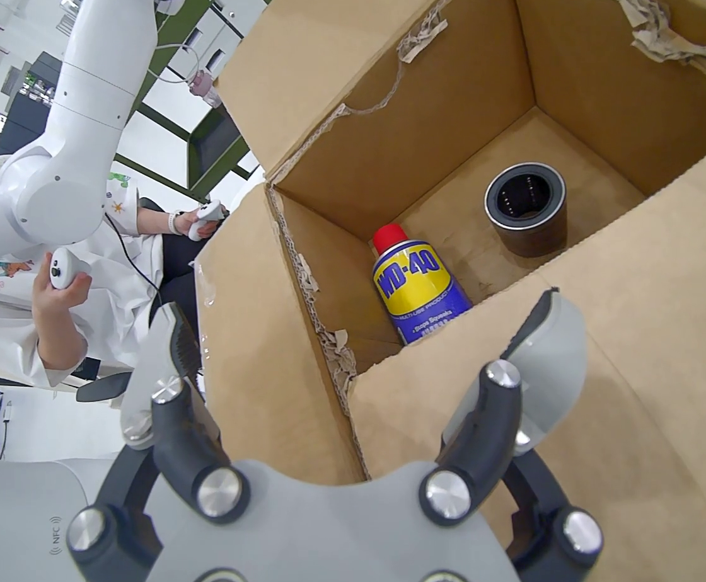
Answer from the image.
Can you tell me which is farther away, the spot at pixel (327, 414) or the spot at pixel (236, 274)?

spot at pixel (236, 274)

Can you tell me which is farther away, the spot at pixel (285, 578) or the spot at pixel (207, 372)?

spot at pixel (207, 372)

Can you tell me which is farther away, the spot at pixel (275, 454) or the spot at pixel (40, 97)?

spot at pixel (40, 97)

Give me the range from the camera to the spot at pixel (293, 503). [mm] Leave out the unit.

58

